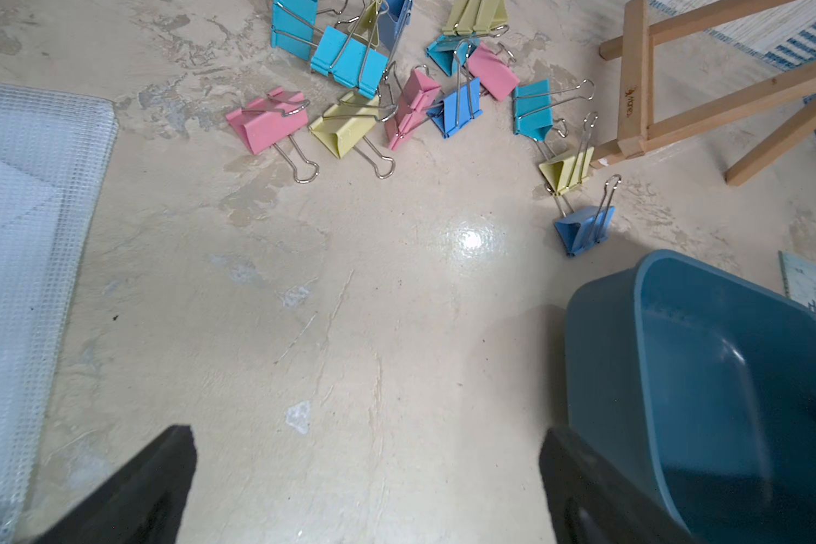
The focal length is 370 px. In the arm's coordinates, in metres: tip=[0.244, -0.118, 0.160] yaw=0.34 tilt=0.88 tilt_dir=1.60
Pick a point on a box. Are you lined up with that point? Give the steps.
Box: pixel (715, 371)
Where the gripper would land if lowered vertically: (292, 408)
Error right in the image ≈ 0.369 m
Error up in the image ≈ 0.019 m
Image right, in the arm's axes = (cos(yaw), sin(yaw)) = (cos(0.34), sin(0.34)) = (0.943, 0.333)
Image up, in the arm's axes = (-sin(yaw), cos(yaw)) = (-0.333, 0.943)
Move = error right * image right + error up * image up = 0.369 * (0.943, 0.333) + 0.019 * (-0.333, 0.943) = (0.342, 0.141) m
Goal = tip + move = (0.244, -0.118) + (0.342, 0.141) = (0.586, 0.023) m
Distance to move = sqrt(0.342^2 + 0.141^2) = 0.370 m
Lined up (within 0.02 m)? 0.370 >= 0.02, so no
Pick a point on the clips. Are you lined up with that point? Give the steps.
Clips: pixel (417, 104)
Where the gripper would land if lowered vertically: (292, 408)
Error right in the image ≈ 0.066 m
Error up in the image ≈ 0.187 m
Image right, in the arm's axes = (cos(yaw), sin(yaw)) = (cos(0.34), sin(0.34)) = (0.943, 0.333)
Image up, in the arm's axes = (-sin(yaw), cos(yaw)) = (-0.333, 0.943)
Move = error right * image right + error up * image up = 0.066 * (0.943, 0.333) + 0.187 * (-0.333, 0.943) = (0.000, 0.198) m
Goal = tip + move = (0.244, -0.118) + (0.000, 0.198) = (0.244, 0.080) m
Distance to move = sqrt(0.000^2 + 0.198^2) = 0.198 m
Lined up (within 0.02 m)? 0.198 >= 0.02, so no
